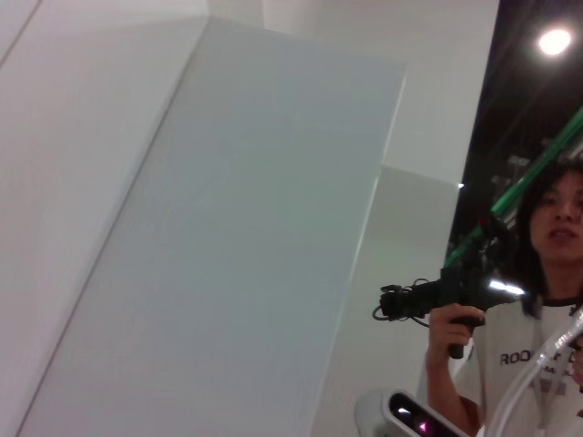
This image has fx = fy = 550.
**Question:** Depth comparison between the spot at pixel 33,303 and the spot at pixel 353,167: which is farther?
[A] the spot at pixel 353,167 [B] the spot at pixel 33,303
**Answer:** [A]

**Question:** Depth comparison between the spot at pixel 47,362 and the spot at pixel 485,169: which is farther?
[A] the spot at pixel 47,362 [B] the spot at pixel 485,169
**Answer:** [B]

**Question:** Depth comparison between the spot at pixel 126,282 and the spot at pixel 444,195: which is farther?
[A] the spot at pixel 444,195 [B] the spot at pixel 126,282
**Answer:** [A]

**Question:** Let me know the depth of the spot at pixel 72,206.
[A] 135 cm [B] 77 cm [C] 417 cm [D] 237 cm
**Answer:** [B]

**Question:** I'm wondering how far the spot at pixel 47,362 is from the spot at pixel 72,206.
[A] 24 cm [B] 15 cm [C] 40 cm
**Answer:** [A]

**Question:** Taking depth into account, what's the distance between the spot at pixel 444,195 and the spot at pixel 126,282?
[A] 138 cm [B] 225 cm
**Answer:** [A]

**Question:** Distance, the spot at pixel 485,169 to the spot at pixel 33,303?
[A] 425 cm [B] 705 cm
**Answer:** [A]

